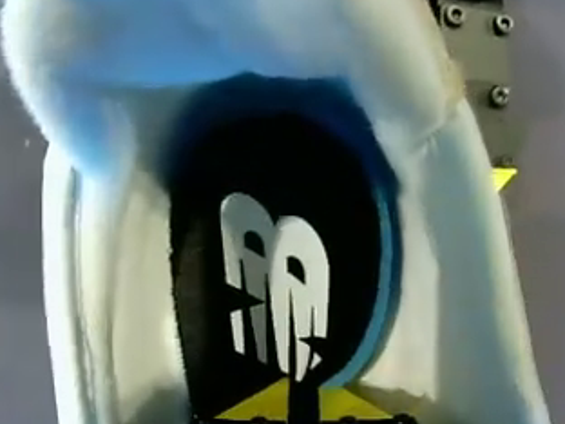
Query: From where the camera sits, does the spot at pixel column 500, row 169 lie nearer than the spot at pixel column 515, row 51?
Result: Yes
Query: Give me the range from the camera to the spot at pixel column 0, row 98.
Result: 6.6 inches
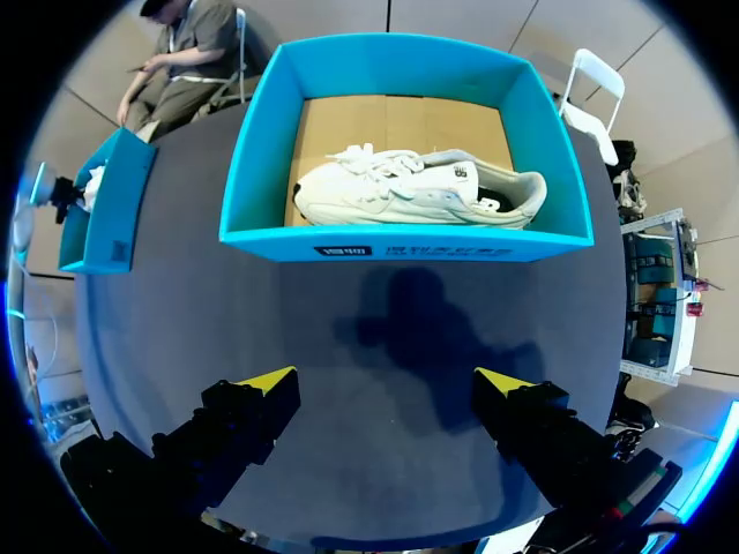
Query: From where the camera sits, does the spot at pixel column 179, row 287 lie nearer than the spot at pixel column 364, row 251?
Result: No
Query: Give me the range from the camera to the spot at pixel column 576, row 342.
Result: 12.8 inches
